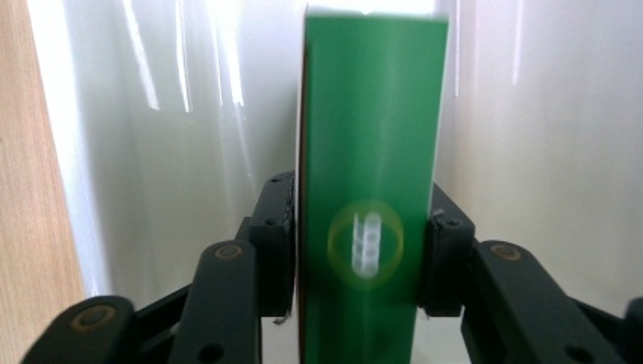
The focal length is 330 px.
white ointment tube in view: false
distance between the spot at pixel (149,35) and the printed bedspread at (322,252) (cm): not in view
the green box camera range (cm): 7.2
